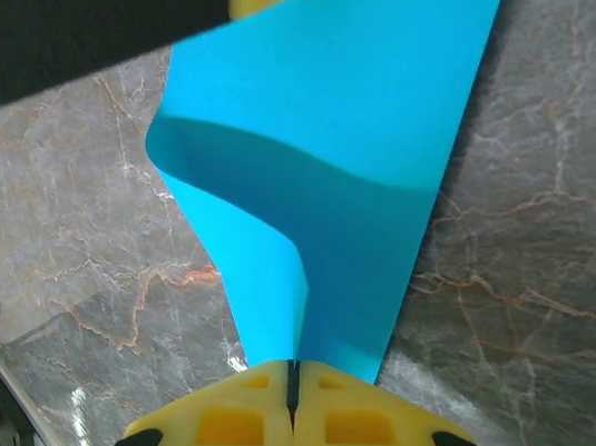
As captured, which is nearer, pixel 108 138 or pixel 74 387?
pixel 108 138

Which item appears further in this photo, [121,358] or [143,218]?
[121,358]

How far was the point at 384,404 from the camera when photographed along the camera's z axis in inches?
2.82

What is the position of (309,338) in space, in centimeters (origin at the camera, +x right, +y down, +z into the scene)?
(0.3, 3.1, 11.8)

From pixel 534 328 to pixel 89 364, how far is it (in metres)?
0.220

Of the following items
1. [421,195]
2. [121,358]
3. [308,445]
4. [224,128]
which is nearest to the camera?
[308,445]

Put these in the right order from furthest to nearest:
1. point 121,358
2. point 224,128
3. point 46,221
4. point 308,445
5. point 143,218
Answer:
point 46,221 > point 121,358 > point 143,218 > point 224,128 > point 308,445

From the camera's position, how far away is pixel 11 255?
0.923 feet

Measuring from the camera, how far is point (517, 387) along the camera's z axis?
3.38 inches

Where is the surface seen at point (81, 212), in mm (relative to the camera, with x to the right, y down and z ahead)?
(-100, -5, 200)

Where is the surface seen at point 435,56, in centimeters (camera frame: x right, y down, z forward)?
(2.6, -3.2, 8.3)

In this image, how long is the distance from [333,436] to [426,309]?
0.120 feet

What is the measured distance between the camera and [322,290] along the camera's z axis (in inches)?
4.40

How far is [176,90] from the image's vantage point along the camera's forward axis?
0.448ft

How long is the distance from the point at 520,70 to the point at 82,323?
0.225 metres

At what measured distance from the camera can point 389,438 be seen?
0.069 metres

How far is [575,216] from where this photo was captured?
74 mm

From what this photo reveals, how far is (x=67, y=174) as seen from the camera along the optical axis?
0.668 ft

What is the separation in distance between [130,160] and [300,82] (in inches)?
3.45

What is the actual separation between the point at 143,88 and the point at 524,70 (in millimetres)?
122

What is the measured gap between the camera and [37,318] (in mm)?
271

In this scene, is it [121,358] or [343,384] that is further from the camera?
[121,358]
